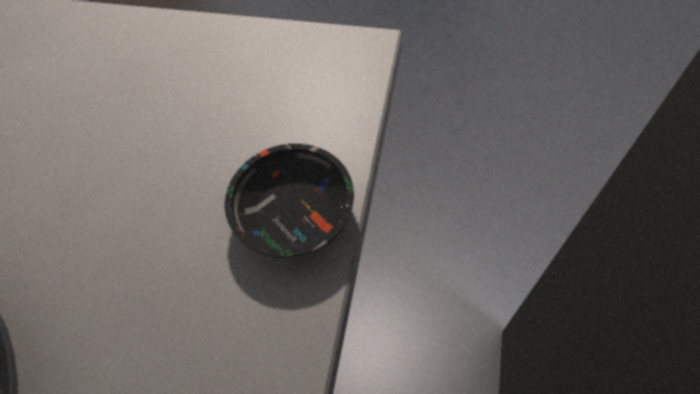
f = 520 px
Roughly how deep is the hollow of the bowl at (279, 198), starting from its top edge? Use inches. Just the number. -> 0.7
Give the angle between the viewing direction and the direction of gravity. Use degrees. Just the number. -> 30
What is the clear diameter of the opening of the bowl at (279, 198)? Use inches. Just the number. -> 2.9
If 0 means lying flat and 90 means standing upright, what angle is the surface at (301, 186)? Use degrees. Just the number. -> 0
